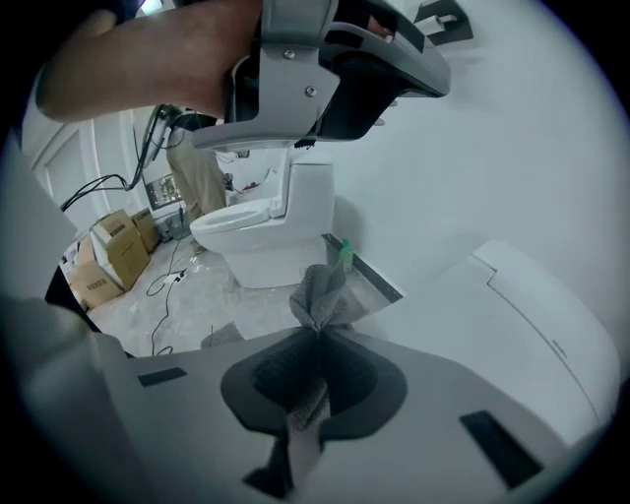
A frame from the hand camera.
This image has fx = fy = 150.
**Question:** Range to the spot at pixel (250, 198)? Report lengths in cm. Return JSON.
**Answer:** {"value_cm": 153.9}

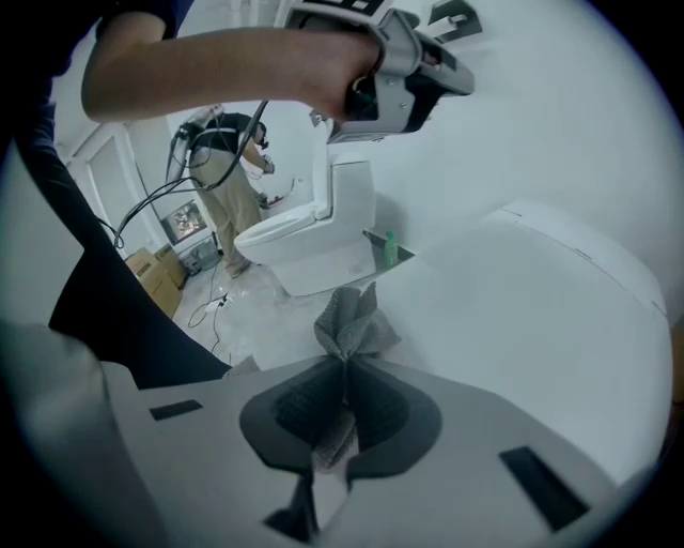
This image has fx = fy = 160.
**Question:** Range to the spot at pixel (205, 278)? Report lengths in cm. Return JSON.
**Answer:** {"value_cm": 164.2}

